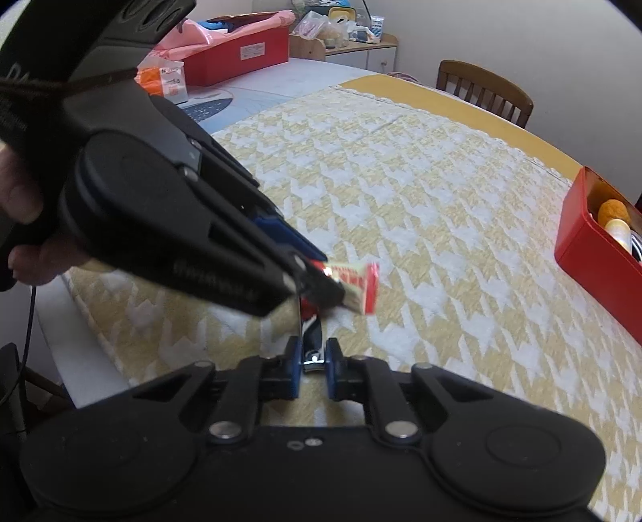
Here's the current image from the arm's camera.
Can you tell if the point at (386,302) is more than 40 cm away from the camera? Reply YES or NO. NO
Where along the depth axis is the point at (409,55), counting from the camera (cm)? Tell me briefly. Approximately 100.4 cm.
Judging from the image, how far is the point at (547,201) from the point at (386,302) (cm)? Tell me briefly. I'd say 30.2 cm.
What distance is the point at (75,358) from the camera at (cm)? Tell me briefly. 15.7 cm.
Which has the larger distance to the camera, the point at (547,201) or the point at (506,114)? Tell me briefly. Looks like the point at (506,114).
